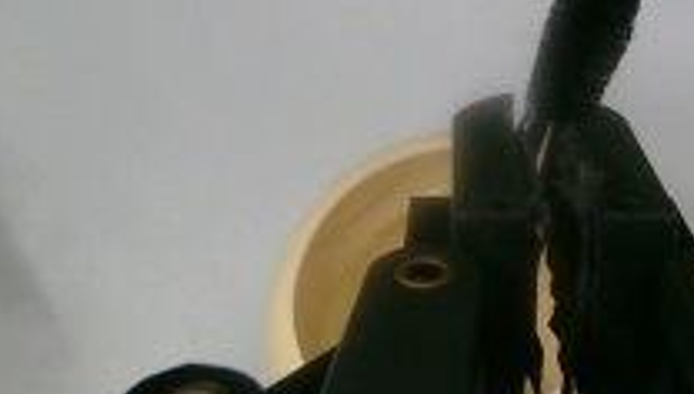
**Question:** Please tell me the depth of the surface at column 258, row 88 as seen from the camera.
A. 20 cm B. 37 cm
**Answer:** B.

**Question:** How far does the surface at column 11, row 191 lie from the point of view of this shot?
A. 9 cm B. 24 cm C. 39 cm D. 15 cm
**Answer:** C.

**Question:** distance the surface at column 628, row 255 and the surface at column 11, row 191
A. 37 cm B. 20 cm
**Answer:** A.

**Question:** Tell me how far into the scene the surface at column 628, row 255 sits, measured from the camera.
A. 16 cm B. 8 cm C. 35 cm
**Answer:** B.

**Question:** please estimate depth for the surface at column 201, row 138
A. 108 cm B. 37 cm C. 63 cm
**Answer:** B.

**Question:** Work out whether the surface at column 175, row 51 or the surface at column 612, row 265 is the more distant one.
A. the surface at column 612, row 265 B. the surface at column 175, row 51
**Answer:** B.

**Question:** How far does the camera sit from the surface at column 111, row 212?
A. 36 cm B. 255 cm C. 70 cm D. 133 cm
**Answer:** A.

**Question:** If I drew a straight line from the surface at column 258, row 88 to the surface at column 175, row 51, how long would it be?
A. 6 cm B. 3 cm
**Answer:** A.

